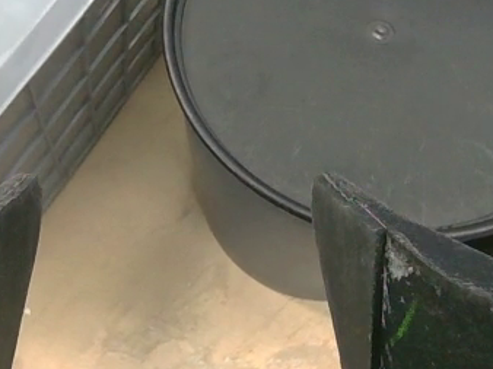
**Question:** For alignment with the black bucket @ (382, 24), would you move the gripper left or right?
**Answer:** right

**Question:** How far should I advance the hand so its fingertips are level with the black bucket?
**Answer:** 6.0 inches

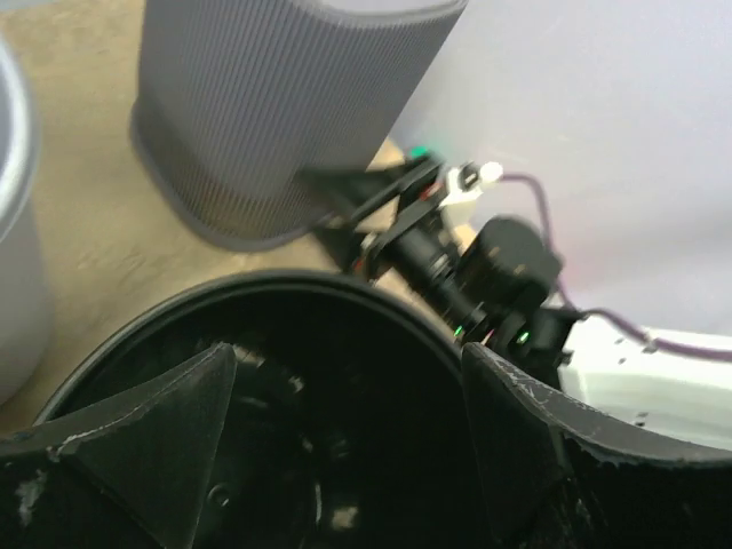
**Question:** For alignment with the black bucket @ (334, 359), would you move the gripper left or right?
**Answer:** left

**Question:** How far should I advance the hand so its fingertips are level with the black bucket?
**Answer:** 3.6 inches

